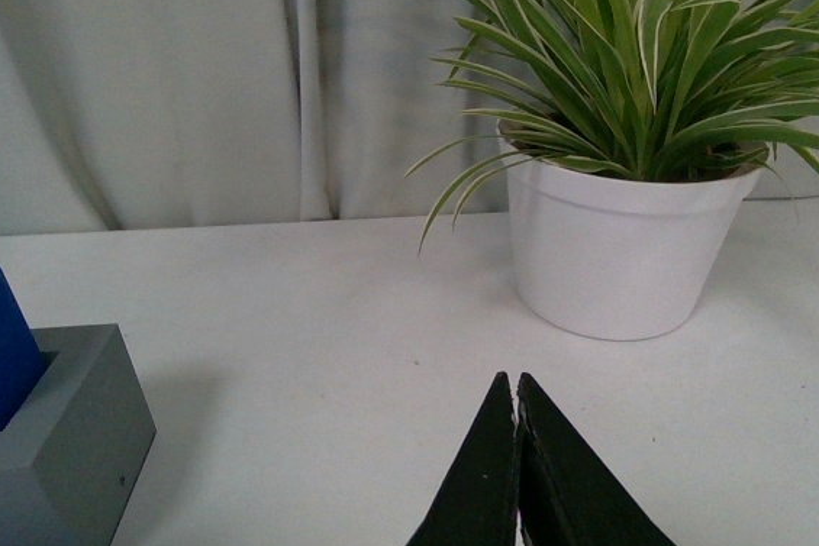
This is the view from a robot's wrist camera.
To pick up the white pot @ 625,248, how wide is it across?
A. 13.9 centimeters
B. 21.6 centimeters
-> A. 13.9 centimeters
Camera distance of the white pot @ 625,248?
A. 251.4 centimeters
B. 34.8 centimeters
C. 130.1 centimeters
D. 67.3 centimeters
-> B. 34.8 centimeters
